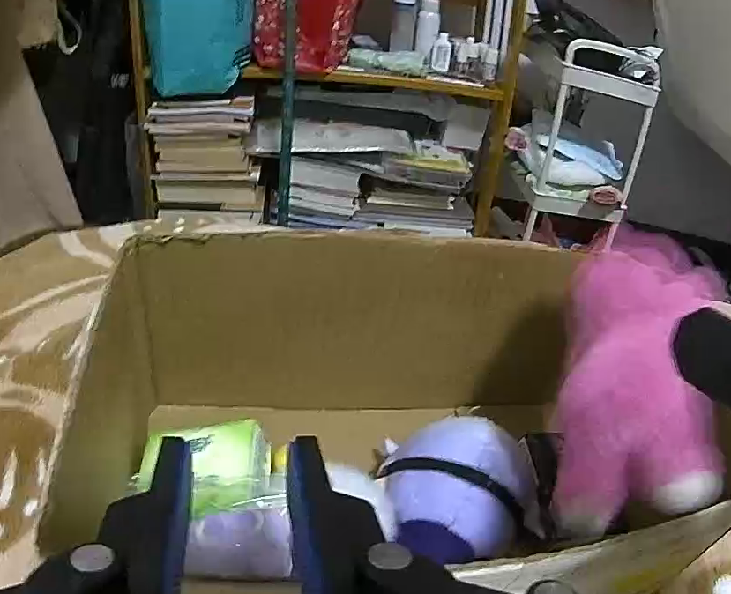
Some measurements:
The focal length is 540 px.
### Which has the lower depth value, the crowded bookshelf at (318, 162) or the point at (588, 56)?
the point at (588, 56)

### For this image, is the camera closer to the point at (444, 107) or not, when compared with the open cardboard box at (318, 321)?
no

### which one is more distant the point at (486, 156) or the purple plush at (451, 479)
the point at (486, 156)

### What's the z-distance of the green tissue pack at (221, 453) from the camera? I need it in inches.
8.4 in

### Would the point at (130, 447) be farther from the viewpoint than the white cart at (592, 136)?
no

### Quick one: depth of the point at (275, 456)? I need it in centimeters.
24.1 cm

